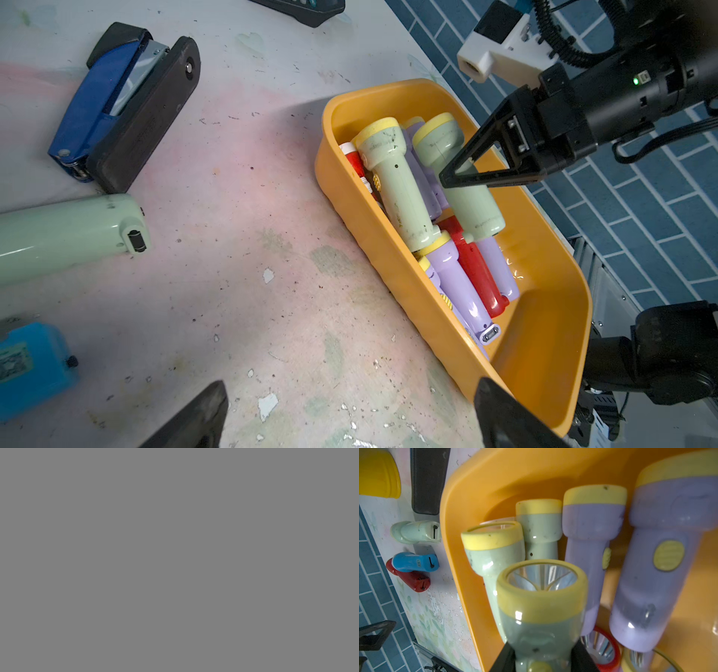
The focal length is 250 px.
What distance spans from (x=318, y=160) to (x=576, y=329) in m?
0.349

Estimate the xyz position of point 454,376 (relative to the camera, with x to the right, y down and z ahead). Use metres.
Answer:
(0.105, 0.129, 0.253)

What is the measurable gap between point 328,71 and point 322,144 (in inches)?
7.83

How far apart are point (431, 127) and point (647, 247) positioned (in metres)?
0.570

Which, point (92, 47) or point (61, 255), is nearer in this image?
point (61, 255)

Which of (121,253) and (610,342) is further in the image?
(610,342)

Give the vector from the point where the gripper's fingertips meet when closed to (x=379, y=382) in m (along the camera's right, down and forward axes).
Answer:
(0.027, 0.074, 0.138)

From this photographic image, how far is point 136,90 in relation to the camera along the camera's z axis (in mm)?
206

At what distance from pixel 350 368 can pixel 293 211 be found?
15.0 centimetres

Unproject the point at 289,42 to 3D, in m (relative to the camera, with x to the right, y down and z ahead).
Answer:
(-0.086, -0.255, 0.348)

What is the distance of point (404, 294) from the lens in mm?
246

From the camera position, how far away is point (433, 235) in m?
0.246

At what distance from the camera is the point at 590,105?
18.2 centimetres

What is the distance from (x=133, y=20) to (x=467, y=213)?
38.4 centimetres

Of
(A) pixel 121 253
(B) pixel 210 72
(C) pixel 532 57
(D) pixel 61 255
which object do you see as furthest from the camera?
(B) pixel 210 72

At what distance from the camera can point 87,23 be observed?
23.1 centimetres

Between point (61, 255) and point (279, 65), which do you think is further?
point (279, 65)

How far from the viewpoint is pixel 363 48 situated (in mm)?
433

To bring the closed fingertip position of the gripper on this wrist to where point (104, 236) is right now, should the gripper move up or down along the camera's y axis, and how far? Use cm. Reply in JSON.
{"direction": "up", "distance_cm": 5.2}

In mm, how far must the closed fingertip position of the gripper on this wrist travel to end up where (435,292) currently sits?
130

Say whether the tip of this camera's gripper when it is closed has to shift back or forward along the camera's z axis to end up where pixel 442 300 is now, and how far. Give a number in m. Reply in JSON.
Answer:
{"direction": "forward", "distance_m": 0.110}

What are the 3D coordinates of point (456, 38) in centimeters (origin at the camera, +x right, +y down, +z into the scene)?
(22.8, -40.5, 54.3)

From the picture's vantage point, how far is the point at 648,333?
299 millimetres

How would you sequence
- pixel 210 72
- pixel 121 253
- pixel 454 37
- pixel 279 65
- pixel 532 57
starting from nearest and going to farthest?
pixel 121 253, pixel 532 57, pixel 210 72, pixel 279 65, pixel 454 37

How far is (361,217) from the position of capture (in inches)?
9.38

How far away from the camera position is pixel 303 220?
25.7 cm

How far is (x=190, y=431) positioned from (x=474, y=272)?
0.947 feet
